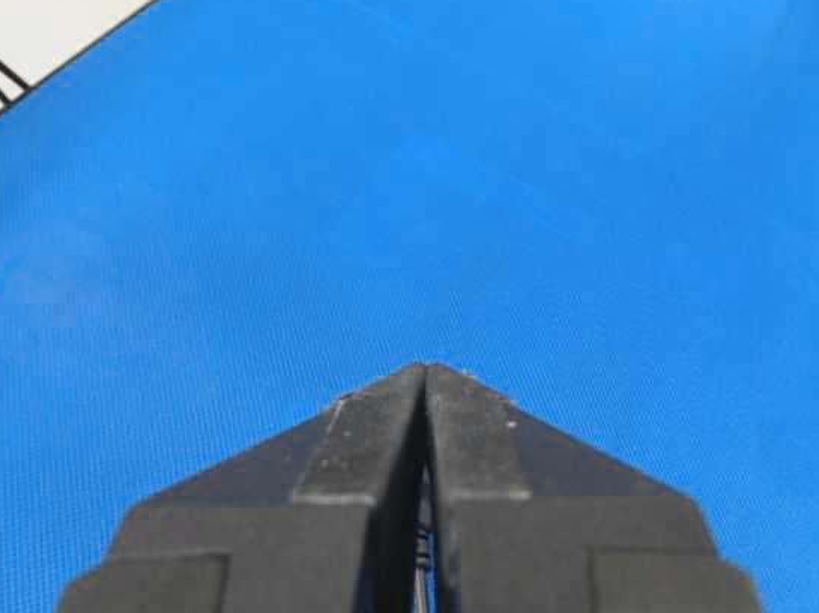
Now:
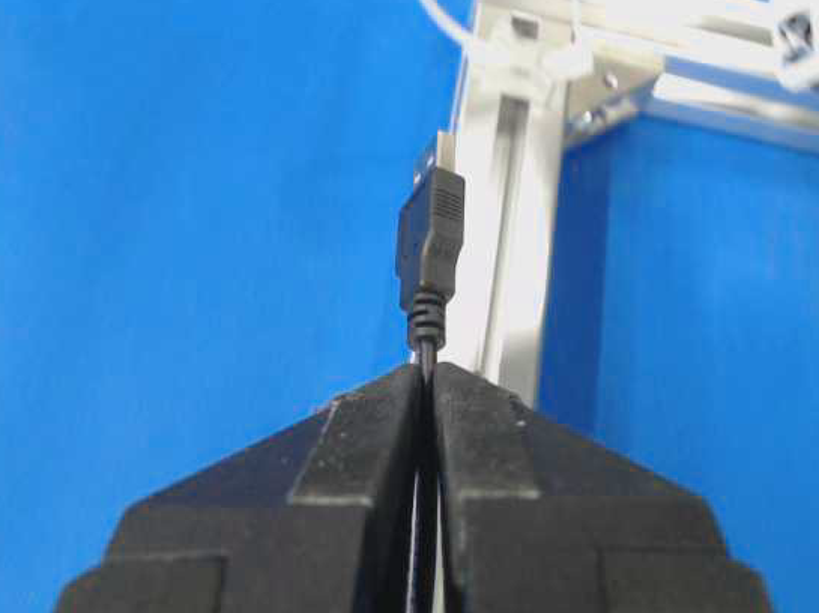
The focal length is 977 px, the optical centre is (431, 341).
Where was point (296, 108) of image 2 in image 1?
[786, 355]
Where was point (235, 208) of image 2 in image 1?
[732, 430]
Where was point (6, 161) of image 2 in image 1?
[536, 334]
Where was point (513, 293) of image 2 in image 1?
out of view
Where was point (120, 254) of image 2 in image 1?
[631, 444]
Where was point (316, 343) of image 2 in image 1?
[808, 581]
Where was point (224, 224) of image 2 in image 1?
[722, 442]
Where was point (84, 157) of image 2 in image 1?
[602, 348]
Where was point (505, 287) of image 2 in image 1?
out of view
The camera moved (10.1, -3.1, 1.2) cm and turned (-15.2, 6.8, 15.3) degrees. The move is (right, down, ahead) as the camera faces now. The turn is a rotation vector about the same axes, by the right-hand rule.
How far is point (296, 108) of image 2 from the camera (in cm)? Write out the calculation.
Same point in image 1: (786, 355)
Lens distortion: small
Corrected for the turn = (786, 355) rotated by (15.2, -6.8, -15.3) degrees = (629, 16)
Disparity in x = 629 − 296 = 333 px
Pixels from centre = 629 − 431 = 198 px
Depth = (focal length × move right − pixels from centre × move ahead) ÷ disparity = (977 × 10.1 − 198 × 1.2) ÷ 333 = (9867.7 − 237.6) ÷ 333 = 9630.1 ÷ 333 = 28.9 cm
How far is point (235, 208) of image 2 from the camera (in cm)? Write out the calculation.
Same point in image 1: (732, 430)
Lens distortion: small
Corrected for the turn = (732, 430) rotated by (15.2, -6.8, -15.3) degrees = (593, 105)
Disparity in x = 593 − 235 = 358 px
Pixels from centre = 593 − 431 = 162 px
Depth = (focal length × move right − pixels from centre × move ahead) ÷ disparity = (977 × 10.1 − 162 × 1.2) ÷ 358 = (9867.7 − 194.4) ÷ 358 = 9673.3 ÷ 358 = 27.0 cm
